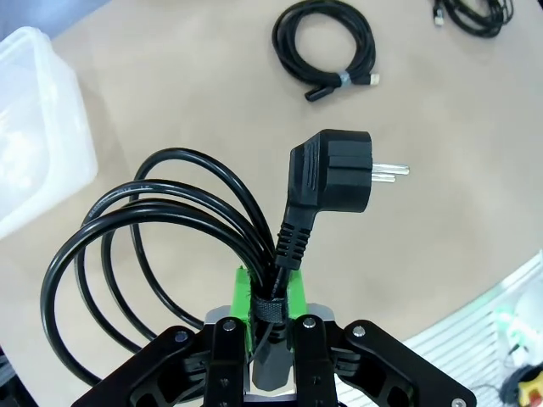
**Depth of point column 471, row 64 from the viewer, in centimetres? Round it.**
34 centimetres

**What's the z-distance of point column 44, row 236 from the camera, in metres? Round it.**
0.35 metres

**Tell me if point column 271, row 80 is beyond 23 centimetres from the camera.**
yes

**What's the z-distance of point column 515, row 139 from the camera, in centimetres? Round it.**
34 centimetres

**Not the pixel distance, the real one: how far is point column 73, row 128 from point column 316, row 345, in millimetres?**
331 millimetres

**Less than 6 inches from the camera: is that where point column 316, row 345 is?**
yes

